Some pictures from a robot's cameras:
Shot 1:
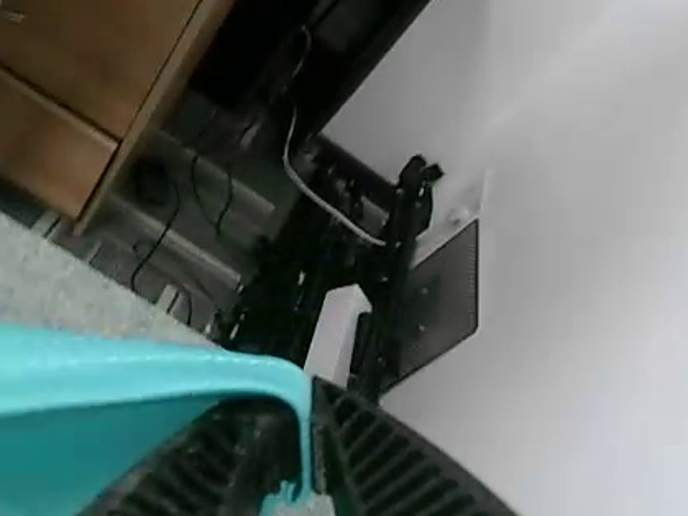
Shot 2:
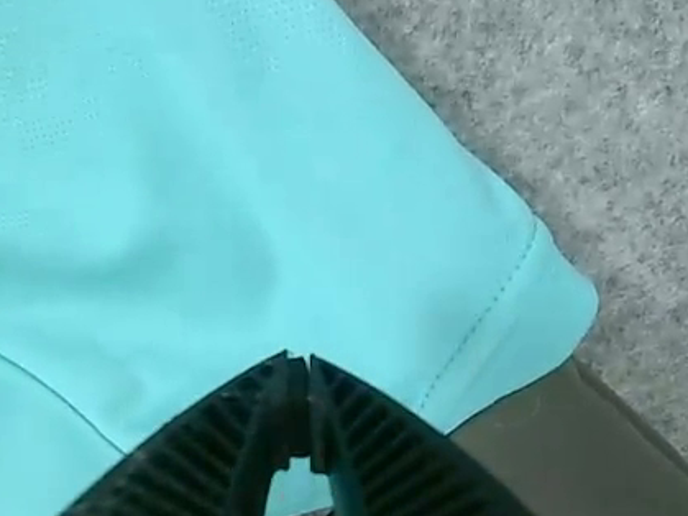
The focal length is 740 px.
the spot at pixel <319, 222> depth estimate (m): 0.183
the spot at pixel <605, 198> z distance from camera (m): 0.196
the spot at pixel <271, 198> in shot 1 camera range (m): 1.244
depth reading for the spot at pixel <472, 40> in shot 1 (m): 1.112
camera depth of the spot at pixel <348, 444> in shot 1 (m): 0.110
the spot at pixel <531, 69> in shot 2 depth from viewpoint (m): 0.184
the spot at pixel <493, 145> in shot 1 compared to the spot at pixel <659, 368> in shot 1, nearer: spot at pixel <659, 368> in shot 1
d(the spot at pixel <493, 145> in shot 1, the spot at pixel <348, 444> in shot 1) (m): 1.101
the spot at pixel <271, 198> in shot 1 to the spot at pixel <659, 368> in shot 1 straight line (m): 0.745
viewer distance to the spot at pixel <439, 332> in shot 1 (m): 0.989
